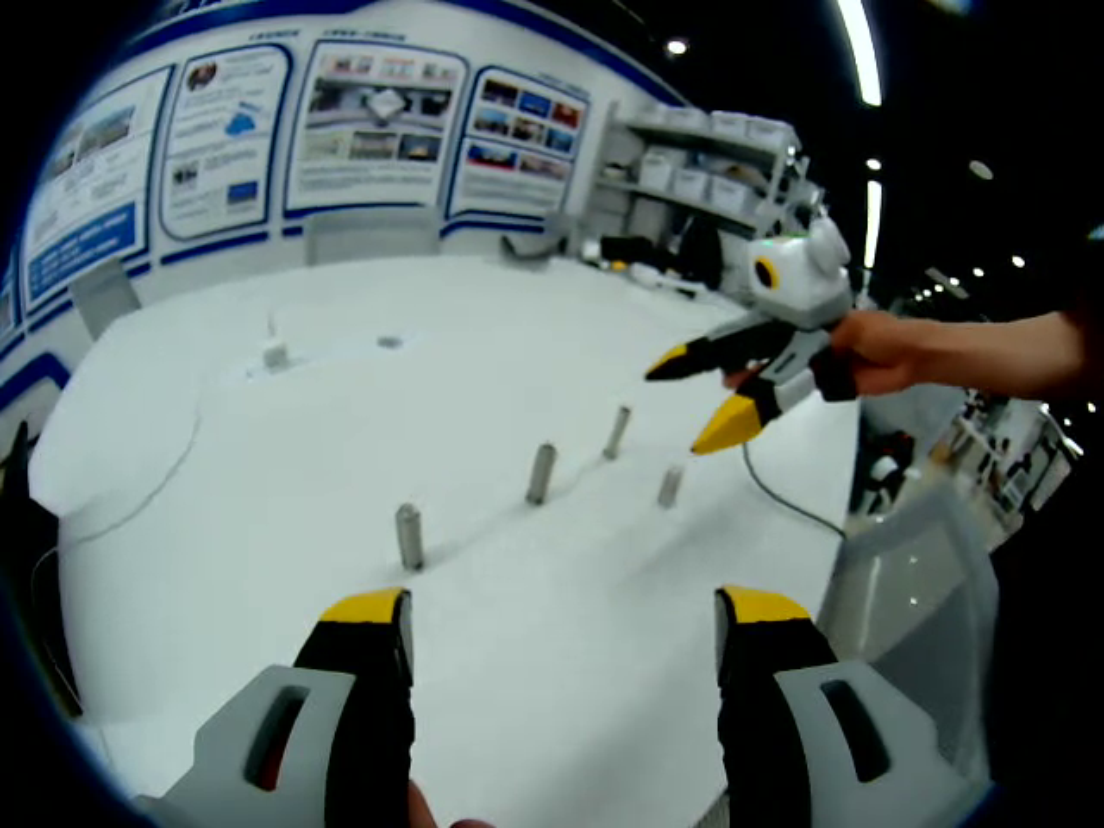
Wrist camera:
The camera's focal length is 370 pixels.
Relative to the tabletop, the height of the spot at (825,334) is 202 mm.
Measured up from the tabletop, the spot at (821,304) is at 220 mm.
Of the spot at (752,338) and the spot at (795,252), the spot at (752,338) is lower.
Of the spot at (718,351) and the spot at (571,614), the spot at (718,351) is higher.
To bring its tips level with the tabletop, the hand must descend 114 mm.
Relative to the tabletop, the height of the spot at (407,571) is 0 mm.
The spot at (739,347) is 155 mm above the tabletop.
